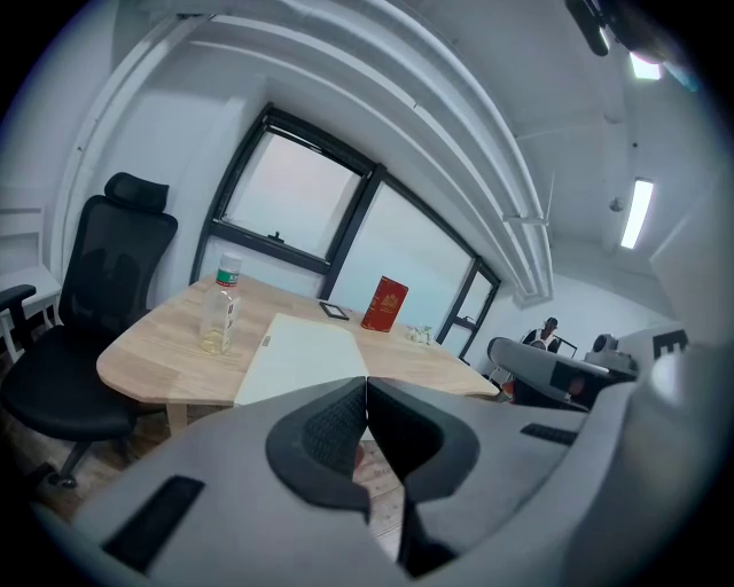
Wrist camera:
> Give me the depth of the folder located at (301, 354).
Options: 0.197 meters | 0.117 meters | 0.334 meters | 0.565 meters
0.334 meters
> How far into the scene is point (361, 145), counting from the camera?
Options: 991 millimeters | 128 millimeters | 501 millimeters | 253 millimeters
991 millimeters
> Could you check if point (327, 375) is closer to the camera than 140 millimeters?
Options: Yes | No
No
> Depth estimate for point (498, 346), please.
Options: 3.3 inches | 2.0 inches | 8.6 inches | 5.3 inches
5.3 inches
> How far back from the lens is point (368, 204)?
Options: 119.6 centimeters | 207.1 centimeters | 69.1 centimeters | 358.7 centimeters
119.6 centimeters
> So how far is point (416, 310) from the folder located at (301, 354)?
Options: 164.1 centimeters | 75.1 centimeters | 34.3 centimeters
164.1 centimeters
